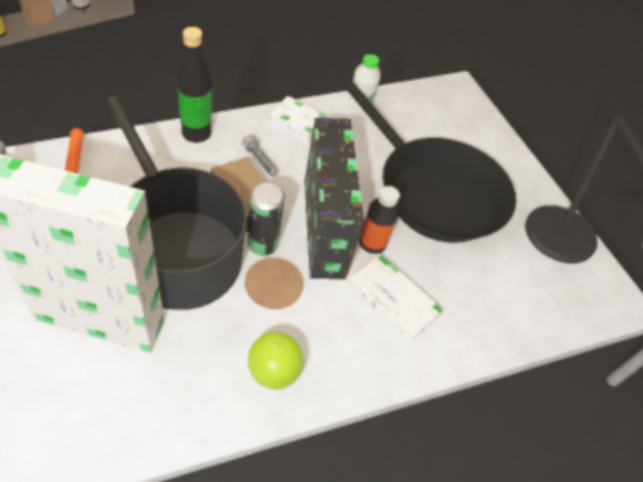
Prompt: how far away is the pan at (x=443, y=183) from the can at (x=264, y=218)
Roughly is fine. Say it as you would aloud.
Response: Sixteen inches.

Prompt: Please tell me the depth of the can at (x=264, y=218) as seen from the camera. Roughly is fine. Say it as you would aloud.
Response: Thirty-six inches.

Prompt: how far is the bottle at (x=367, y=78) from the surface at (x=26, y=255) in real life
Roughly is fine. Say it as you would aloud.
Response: Twenty-nine inches.

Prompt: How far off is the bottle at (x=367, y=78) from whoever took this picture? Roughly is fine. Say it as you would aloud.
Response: Forty-seven inches.

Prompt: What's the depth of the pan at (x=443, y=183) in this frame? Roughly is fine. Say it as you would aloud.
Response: Forty-five inches.

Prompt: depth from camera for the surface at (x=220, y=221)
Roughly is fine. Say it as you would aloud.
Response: Forty inches.

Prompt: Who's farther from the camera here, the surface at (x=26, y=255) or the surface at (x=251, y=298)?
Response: The surface at (x=251, y=298).

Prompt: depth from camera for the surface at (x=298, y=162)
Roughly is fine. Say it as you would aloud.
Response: Forty-five inches.

